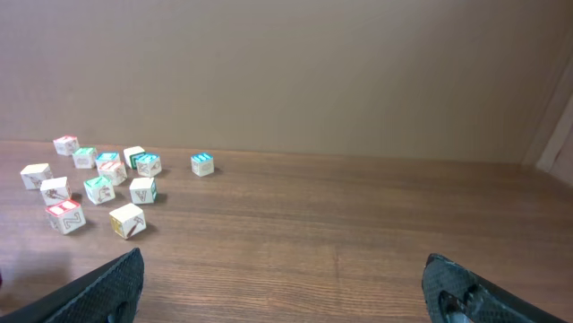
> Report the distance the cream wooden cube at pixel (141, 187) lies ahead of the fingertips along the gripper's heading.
30.2 cm
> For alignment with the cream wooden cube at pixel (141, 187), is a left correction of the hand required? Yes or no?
yes
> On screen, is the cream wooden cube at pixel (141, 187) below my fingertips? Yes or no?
no
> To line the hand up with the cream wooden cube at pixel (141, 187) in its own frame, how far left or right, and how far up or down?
left 21.4 cm; down 14.5 cm
